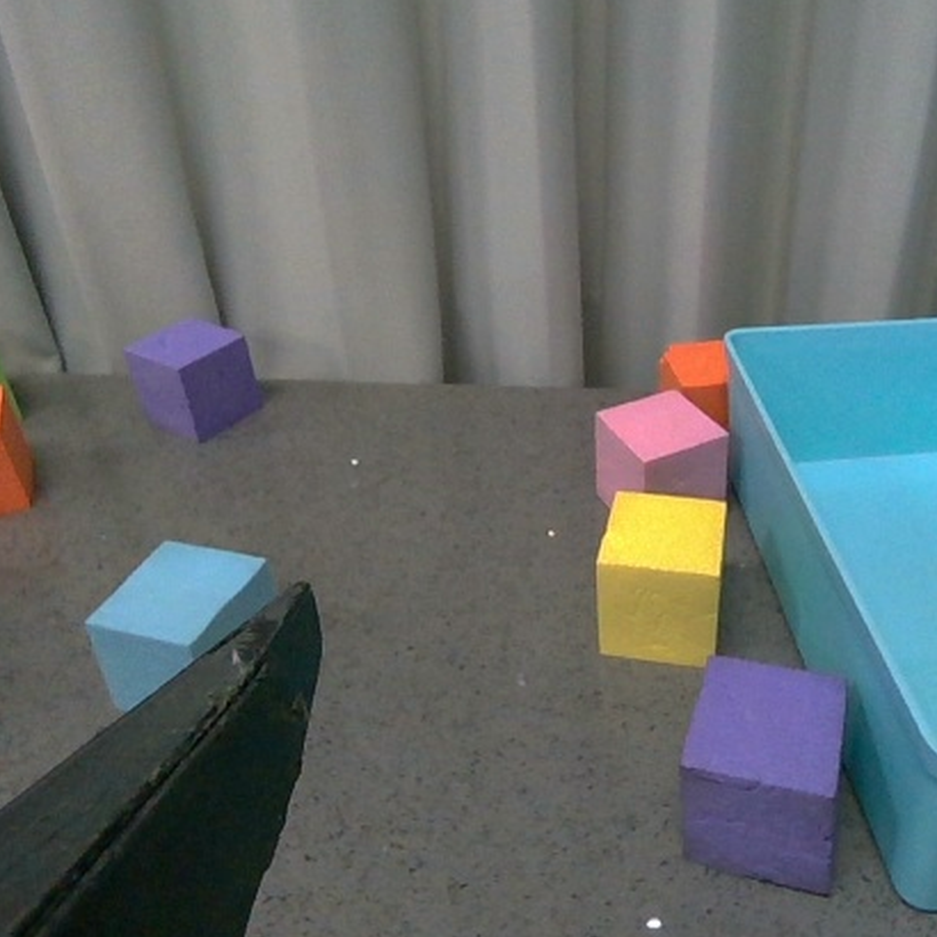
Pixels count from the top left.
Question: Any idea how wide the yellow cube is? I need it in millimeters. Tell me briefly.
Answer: The physical width of the yellow cube comes out to 58 mm.

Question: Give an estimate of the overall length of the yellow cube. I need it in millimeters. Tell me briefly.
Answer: Physically, the yellow cube is about 82 mm in length.

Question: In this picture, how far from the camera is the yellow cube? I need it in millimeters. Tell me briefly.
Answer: The range from the camera to the yellow cube is 437 mm.

